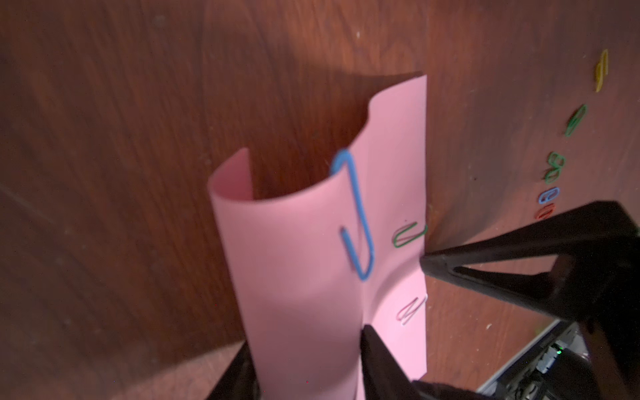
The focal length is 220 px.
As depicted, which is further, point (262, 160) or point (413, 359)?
point (413, 359)

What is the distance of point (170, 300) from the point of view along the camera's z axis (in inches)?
3.12

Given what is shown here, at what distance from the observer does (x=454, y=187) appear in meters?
0.126

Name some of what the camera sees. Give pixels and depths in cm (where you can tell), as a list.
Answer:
- green clip (408, 235): 11.9 cm
- blue clip (356, 222)
- white clip (410, 310): 14.2 cm

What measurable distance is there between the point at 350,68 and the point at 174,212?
7.5 cm

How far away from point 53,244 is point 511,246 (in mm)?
174

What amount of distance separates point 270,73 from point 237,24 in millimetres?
14

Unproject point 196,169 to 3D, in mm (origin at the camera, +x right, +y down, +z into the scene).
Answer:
(-37, -11, 70)

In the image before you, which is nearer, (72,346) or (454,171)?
(72,346)

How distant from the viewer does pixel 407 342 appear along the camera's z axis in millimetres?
153

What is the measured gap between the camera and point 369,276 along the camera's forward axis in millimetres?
110

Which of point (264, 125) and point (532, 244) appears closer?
point (264, 125)

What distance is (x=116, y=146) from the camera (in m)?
0.060

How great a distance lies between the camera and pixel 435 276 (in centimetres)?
13.1

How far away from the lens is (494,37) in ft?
0.344

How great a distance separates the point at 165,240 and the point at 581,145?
0.927 feet

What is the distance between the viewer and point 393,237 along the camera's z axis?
0.114 metres

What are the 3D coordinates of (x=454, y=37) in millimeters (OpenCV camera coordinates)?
(59, -67, 95)
